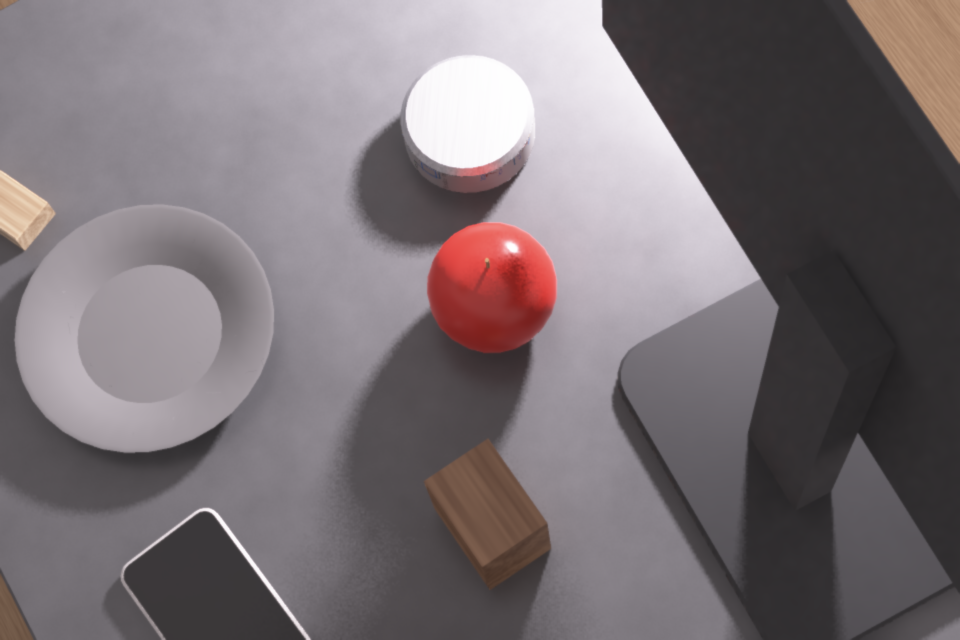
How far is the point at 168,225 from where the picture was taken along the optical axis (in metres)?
1.180

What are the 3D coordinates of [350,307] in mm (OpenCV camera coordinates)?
(-82, -8, 1169)

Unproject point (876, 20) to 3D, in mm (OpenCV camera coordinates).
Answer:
(449, -339, 2087)

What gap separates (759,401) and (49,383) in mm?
440

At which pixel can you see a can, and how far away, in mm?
[468, 124], 1167 mm

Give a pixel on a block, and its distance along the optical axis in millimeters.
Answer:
[489,513], 1049 millimeters

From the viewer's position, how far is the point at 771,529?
3.585 ft

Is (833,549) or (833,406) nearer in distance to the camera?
(833,406)

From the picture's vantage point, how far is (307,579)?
1.112 metres

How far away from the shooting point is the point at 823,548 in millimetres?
1087

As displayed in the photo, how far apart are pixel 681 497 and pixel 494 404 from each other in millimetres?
129

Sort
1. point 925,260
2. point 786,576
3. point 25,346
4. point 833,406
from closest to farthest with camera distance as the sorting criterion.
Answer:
point 925,260 < point 833,406 < point 786,576 < point 25,346

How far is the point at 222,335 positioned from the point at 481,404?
0.170 metres

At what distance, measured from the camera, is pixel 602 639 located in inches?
42.83

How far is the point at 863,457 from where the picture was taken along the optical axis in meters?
1.103

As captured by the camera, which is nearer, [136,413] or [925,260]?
[925,260]

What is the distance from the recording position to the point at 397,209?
1.189 m

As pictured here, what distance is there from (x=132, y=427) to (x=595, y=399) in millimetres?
287

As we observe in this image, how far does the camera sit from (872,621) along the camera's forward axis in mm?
1071
